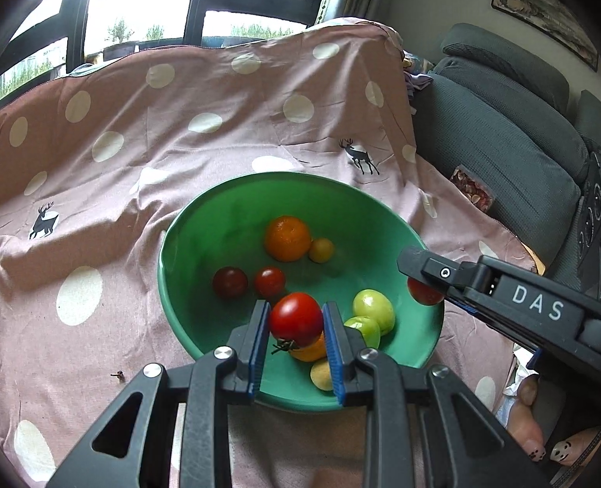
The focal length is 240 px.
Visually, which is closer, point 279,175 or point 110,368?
point 110,368

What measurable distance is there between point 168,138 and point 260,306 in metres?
0.396

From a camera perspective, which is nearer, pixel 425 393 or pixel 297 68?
pixel 425 393

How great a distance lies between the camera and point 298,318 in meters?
0.111

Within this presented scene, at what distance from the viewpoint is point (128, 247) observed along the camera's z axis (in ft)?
0.675

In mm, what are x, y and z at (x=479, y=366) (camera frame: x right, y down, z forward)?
(215, 145, 196)

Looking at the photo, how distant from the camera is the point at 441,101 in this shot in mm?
542

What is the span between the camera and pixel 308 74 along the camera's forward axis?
447mm

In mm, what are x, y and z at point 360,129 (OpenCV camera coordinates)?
(133, -255, 475)

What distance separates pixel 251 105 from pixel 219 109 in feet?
0.228

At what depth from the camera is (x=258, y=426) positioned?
130 millimetres

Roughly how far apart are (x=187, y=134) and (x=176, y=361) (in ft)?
1.267

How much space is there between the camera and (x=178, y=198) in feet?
0.821

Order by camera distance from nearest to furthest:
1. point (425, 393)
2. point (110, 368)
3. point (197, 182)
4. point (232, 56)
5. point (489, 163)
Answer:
point (425, 393), point (110, 368), point (197, 182), point (232, 56), point (489, 163)

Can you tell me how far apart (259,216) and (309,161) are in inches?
8.88

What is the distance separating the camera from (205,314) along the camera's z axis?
0.580ft

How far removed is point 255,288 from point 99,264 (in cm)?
18.1

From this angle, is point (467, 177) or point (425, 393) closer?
point (425, 393)

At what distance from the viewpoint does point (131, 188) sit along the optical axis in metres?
0.269

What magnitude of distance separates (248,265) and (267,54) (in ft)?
1.712

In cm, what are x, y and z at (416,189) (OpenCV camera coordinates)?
(23.4, -11.2, 43.5)

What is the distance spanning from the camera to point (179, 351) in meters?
0.134

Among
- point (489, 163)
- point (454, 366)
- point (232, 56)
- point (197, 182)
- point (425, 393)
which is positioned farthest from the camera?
point (489, 163)
